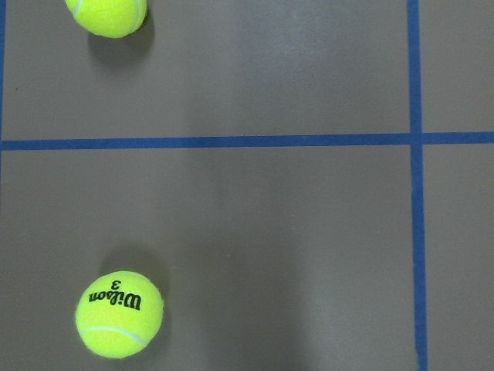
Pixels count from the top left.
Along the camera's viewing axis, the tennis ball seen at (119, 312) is 0.259 meters out.
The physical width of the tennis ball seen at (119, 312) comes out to 0.065 meters.
